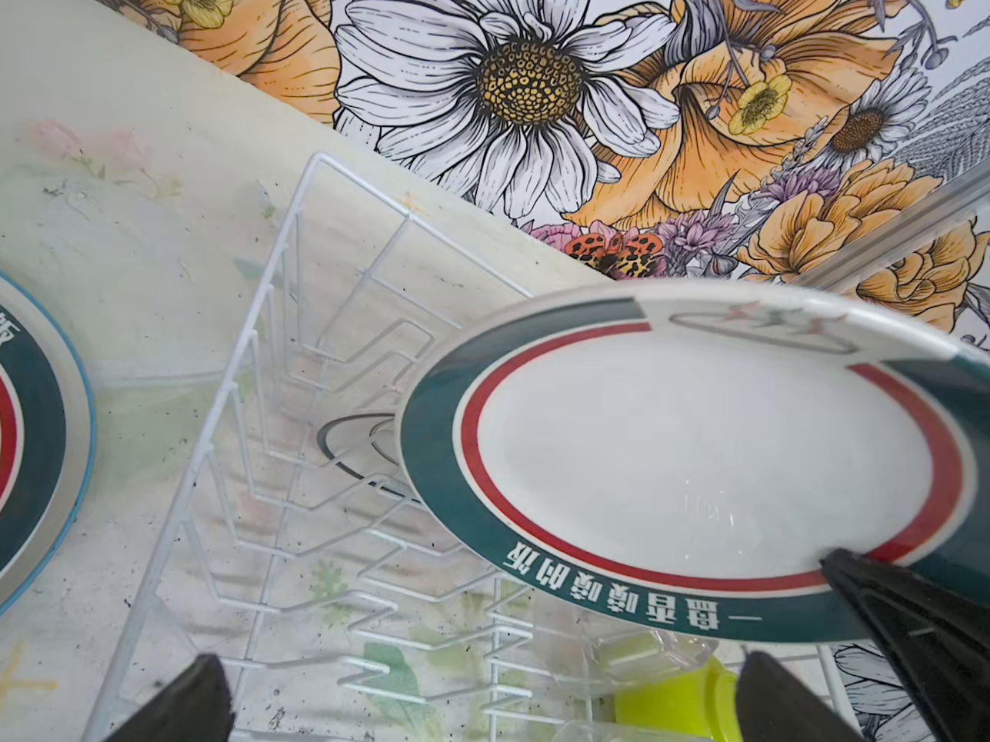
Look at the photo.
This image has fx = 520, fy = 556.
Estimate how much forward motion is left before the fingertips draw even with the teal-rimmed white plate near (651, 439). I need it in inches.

Approx. 3.7 in.

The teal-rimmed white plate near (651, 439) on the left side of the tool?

No.

